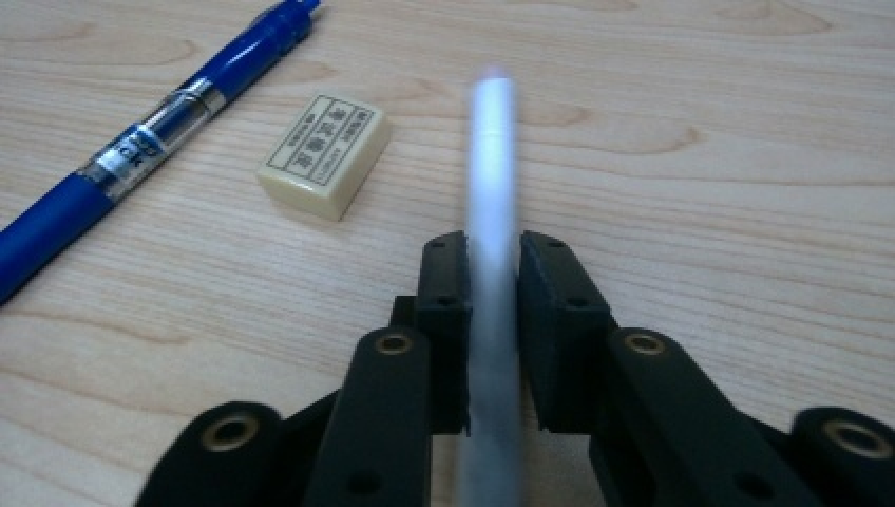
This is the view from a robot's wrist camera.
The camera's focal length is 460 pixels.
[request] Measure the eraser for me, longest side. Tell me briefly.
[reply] I'd say 3.4 centimetres.
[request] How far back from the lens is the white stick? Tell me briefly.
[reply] 10.2 centimetres from the camera.
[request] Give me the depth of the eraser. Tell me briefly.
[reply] Maybe 11.9 centimetres.
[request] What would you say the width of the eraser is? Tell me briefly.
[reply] I'd put it at 2.3 centimetres.
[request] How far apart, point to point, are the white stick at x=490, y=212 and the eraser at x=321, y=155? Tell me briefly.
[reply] Around 4.8 centimetres, point to point.
